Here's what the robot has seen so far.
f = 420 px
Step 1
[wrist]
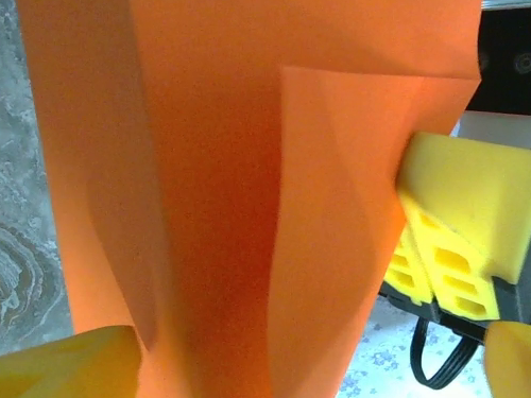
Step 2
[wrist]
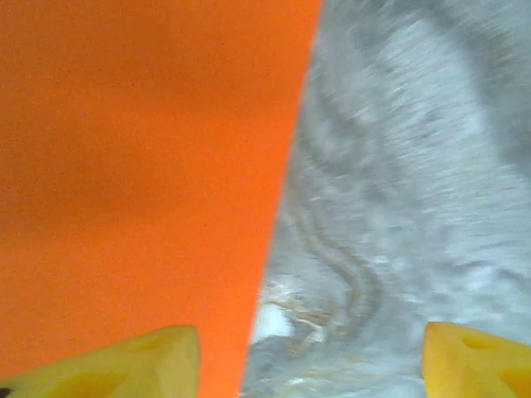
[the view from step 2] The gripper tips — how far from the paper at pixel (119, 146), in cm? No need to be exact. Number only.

8

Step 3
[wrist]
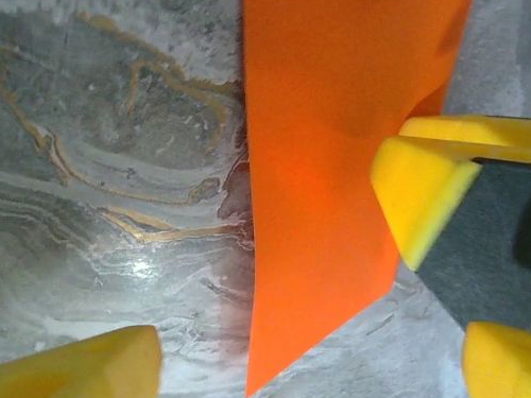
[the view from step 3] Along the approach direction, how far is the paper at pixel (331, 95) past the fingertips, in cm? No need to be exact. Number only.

6

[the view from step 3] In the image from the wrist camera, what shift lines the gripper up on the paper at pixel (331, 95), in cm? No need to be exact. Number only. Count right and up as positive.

(1, 4)

